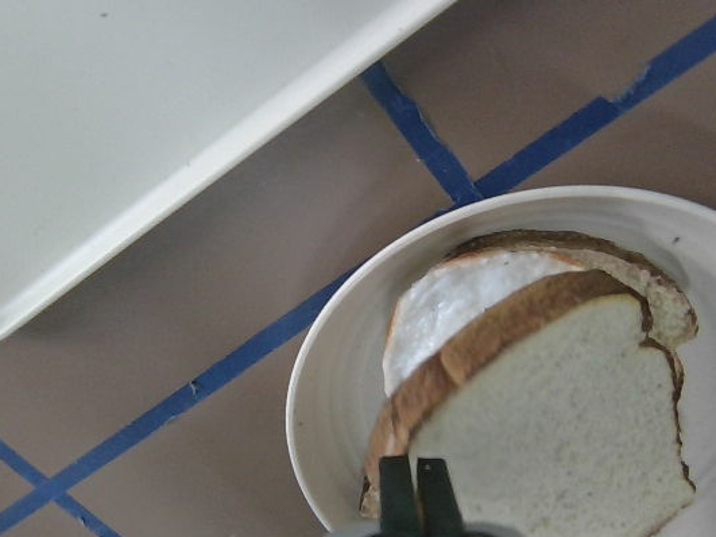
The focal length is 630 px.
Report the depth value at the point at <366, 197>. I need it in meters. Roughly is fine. Roughly 0.22 m.
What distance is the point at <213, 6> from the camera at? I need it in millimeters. Depth: 198 mm.
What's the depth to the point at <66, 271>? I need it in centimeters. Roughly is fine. That's 24 cm.
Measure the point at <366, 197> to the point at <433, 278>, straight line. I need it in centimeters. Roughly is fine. 4 cm
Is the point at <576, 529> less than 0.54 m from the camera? yep
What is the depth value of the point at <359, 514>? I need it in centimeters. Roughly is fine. 27 cm.
